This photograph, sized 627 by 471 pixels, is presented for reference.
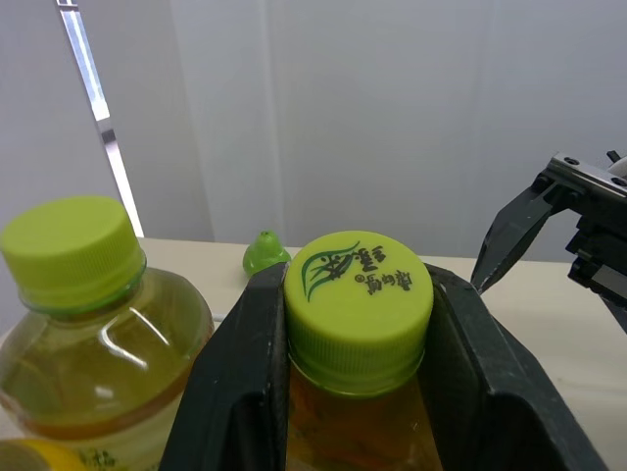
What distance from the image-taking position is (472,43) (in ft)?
2.234

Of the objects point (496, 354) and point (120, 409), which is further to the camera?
point (120, 409)

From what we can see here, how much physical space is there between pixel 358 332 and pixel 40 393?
0.094m

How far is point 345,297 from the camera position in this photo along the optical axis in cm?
7.5

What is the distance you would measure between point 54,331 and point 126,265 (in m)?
0.028

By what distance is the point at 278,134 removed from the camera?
0.803 metres

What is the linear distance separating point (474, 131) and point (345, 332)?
0.788 m

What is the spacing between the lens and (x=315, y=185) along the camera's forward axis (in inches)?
33.16

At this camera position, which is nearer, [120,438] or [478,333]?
[478,333]

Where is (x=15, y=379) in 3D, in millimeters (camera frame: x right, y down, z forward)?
(-84, 40, 107)

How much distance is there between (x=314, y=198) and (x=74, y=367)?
761 mm

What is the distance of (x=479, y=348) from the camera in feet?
0.202

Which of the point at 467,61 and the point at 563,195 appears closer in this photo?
the point at 563,195

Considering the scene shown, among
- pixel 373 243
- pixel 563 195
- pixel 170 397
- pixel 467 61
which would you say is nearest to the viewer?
pixel 373 243

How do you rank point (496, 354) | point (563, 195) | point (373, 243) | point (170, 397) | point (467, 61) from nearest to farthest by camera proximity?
point (496, 354) → point (373, 243) → point (170, 397) → point (563, 195) → point (467, 61)

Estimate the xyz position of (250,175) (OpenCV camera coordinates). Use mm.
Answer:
(-136, -132, 826)

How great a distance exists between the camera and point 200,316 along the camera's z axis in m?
0.132

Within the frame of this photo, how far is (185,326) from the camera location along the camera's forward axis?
124mm

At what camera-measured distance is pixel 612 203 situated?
0.155 meters

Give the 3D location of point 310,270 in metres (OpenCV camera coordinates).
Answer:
(-0.001, 0.007, 0.081)

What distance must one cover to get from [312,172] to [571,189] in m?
0.689

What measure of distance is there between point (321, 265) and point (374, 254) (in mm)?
12

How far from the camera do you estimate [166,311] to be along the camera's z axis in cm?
11.9
